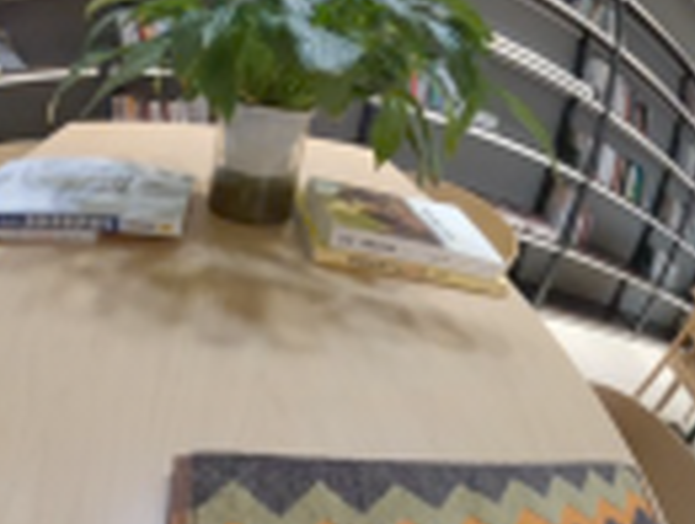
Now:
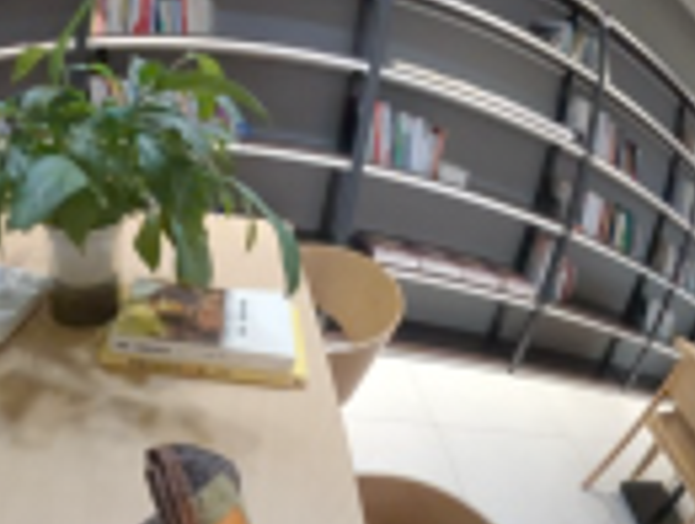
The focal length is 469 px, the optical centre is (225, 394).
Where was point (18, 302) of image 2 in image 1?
[179, 192]
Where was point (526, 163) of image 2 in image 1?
[547, 114]
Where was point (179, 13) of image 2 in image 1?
out of view
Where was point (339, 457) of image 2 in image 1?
[567, 360]
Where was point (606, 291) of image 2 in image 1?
[617, 238]
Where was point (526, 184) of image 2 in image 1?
[547, 134]
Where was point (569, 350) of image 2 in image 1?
[582, 292]
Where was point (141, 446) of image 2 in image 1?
[420, 347]
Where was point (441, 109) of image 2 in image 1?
hidden
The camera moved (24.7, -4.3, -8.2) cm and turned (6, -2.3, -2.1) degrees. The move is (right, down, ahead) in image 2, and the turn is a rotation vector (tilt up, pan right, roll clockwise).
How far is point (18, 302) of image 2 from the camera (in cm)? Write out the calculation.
Match in image 1: (179, 192)
Lens distortion: too large to triangulate
Depth ≈ 56.2 cm
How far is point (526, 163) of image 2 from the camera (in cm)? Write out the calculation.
Match in image 1: (547, 114)
Lens distortion: too large to triangulate
Depth ≈ 171.3 cm
